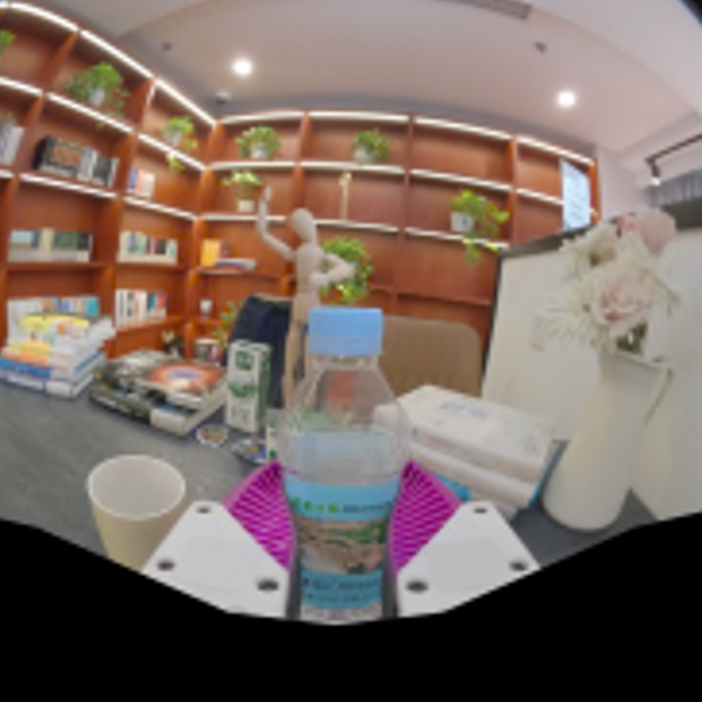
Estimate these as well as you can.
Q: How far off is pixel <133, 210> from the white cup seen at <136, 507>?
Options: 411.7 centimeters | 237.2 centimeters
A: 237.2 centimeters
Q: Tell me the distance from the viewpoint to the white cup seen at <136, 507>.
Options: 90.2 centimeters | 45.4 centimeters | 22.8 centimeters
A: 22.8 centimeters
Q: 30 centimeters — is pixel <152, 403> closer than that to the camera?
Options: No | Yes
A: No
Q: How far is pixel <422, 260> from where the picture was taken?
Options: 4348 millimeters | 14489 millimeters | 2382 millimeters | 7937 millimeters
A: 2382 millimeters
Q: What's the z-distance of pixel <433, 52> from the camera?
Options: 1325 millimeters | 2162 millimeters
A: 1325 millimeters
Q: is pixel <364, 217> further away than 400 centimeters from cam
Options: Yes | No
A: No
